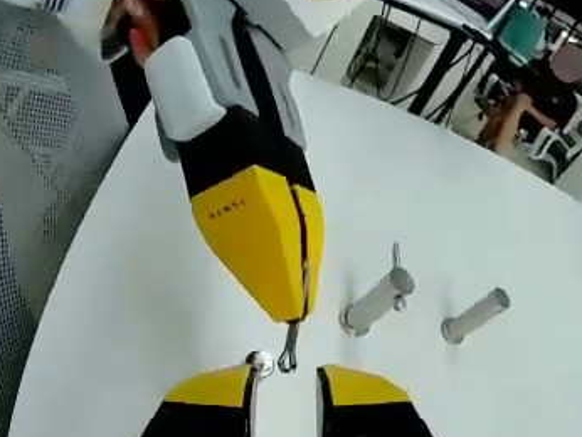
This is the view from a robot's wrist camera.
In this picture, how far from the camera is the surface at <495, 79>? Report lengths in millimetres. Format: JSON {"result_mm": 1958}
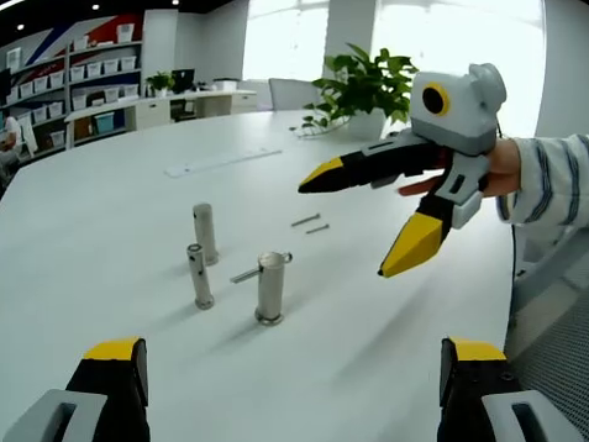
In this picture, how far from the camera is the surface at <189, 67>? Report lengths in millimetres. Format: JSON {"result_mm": 4476}
